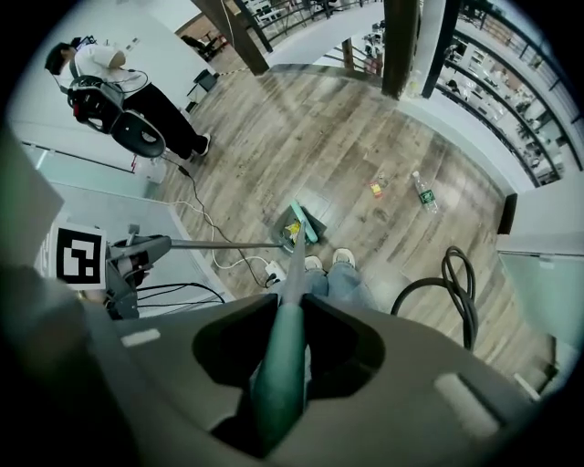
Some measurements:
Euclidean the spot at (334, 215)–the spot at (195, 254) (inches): 46.4
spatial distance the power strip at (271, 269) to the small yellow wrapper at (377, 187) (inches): 28.9
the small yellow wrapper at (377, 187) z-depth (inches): 24.9
